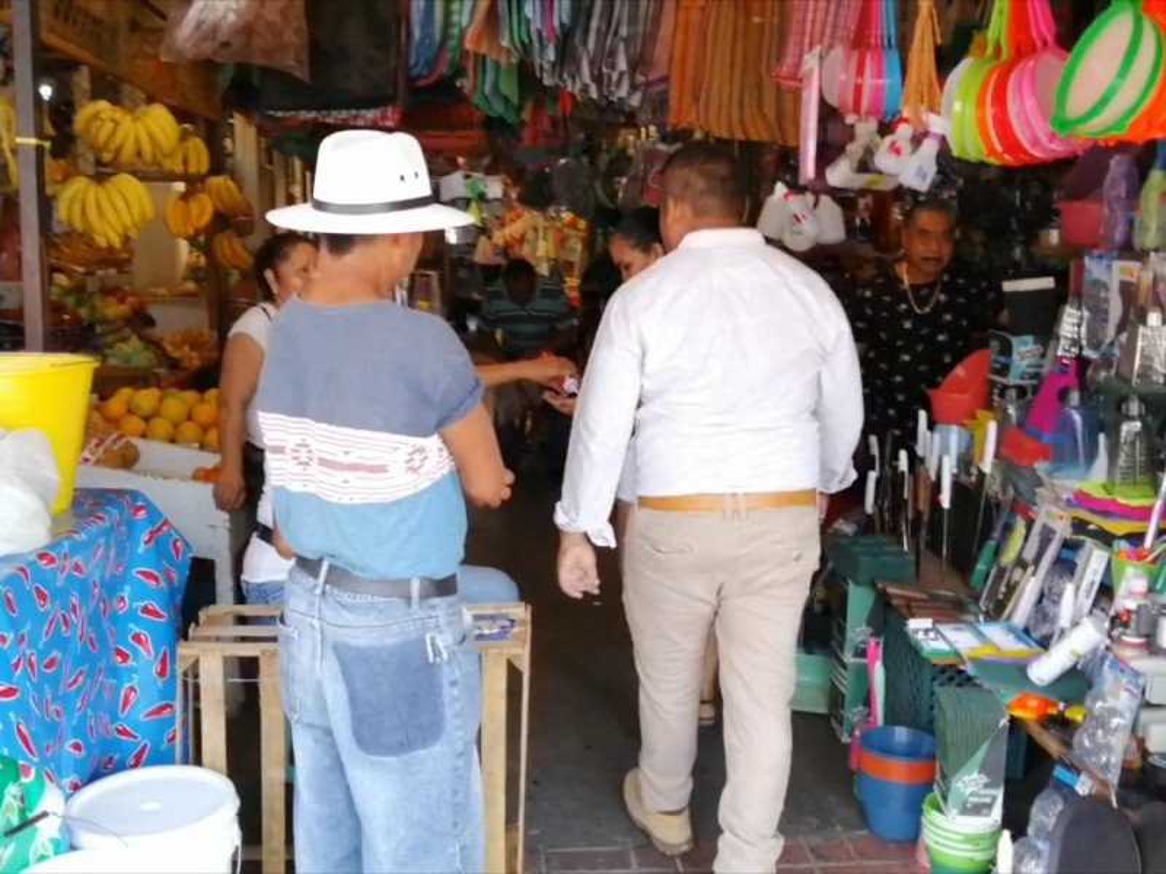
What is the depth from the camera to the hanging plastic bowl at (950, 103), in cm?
330.7
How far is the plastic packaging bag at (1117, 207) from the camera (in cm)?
344.9
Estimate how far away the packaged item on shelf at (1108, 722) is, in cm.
281.2
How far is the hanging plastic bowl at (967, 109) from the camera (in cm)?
324.6
